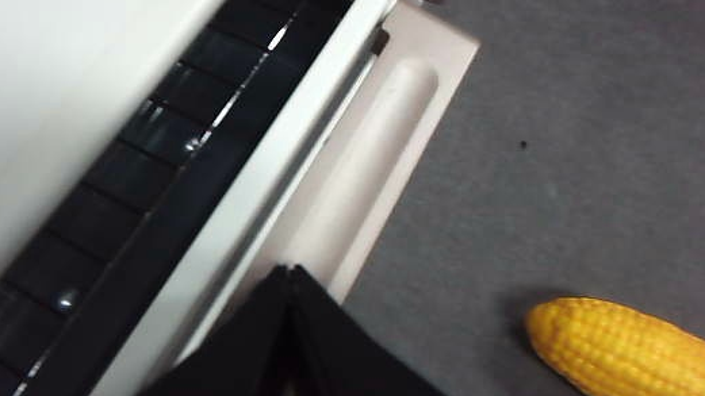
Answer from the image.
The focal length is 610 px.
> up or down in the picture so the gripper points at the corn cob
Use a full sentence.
Judging by the wrist camera, the tool tip reaches alignment with the corn cob by moving down.
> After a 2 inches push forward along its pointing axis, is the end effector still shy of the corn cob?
Yes
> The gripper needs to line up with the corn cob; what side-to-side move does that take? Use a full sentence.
Relative to the jaws, the side-to-side position of the corn cob is 5.4 inches right.
